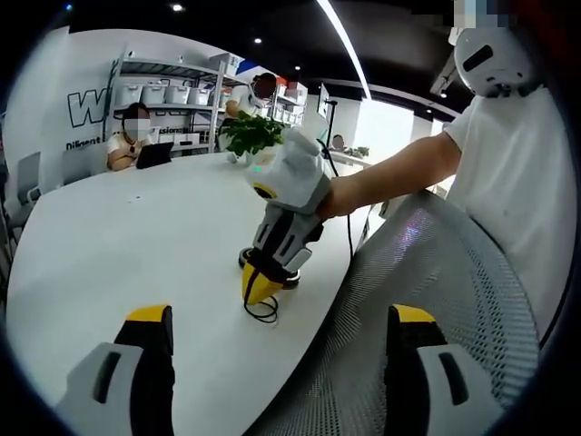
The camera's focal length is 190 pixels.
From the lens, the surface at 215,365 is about 147 mm away.
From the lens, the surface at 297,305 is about 245 mm away.
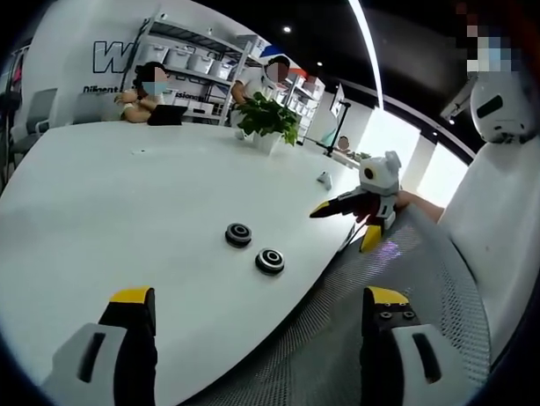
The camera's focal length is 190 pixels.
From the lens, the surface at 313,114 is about 4816 mm away.
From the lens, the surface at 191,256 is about 238 mm away.
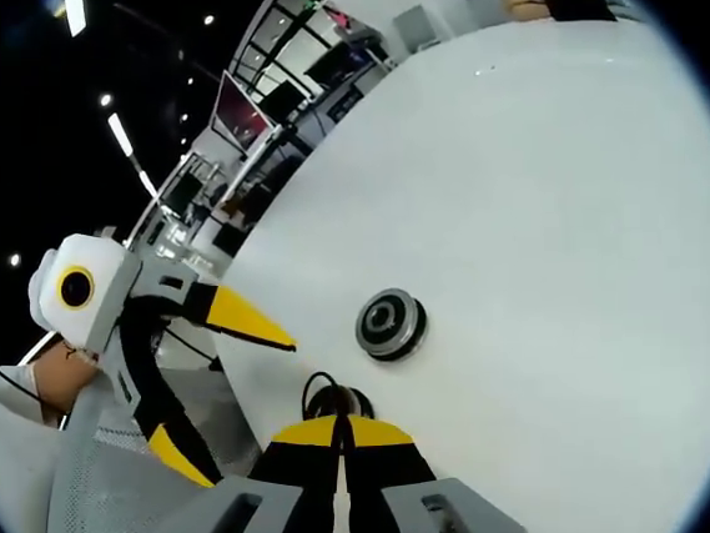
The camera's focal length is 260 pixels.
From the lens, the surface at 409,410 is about 125 mm away.
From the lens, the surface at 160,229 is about 3990 mm away.
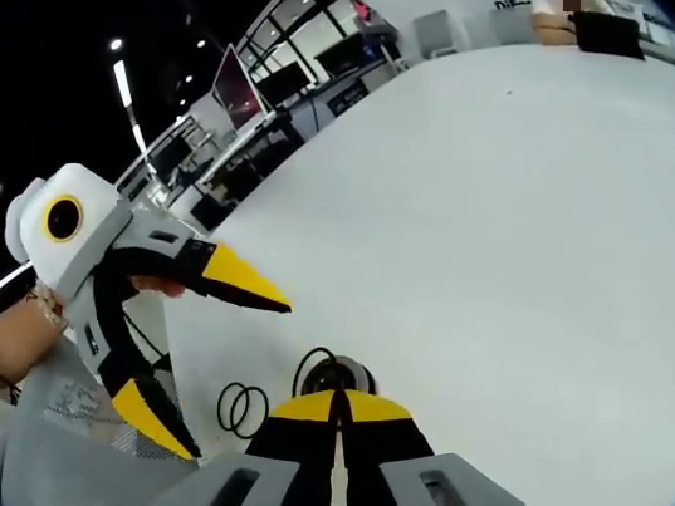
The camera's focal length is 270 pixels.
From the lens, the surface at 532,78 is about 292 mm away.
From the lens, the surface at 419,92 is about 488 mm away.
